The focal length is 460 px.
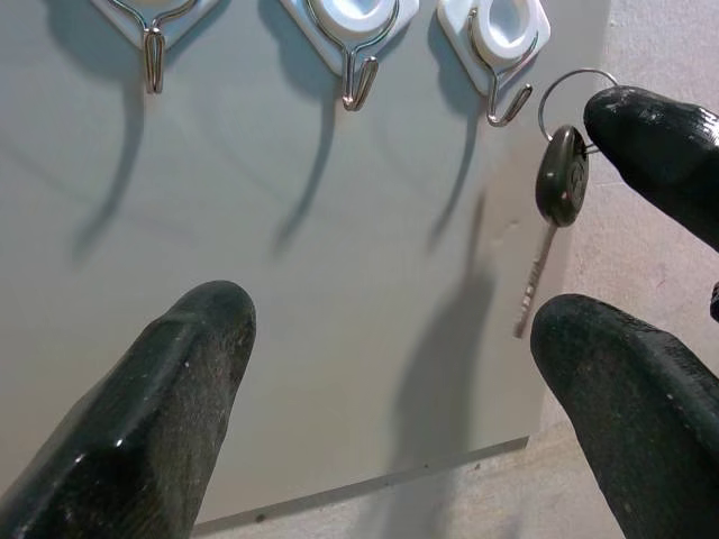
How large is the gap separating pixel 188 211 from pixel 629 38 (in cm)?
20.8

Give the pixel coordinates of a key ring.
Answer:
(571,92)

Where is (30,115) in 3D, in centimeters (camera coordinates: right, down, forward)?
(-9.2, -4.2, 12.5)

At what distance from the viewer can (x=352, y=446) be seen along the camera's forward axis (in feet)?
0.659

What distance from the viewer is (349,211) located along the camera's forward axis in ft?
0.563

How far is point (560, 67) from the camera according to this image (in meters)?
0.195

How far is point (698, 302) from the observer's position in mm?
289

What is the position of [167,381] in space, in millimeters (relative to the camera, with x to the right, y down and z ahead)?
(-28, 16, 64)

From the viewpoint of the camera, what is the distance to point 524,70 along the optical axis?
0.188 metres

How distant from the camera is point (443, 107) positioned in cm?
17.7

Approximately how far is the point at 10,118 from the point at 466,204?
0.510ft

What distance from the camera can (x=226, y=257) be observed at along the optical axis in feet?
0.515

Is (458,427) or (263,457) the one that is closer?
(263,457)

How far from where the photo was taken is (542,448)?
0.852ft

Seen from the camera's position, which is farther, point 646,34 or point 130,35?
point 646,34

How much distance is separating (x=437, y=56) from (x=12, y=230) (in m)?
0.150

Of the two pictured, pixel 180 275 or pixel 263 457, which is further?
pixel 263 457

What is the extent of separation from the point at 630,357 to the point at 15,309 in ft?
0.520
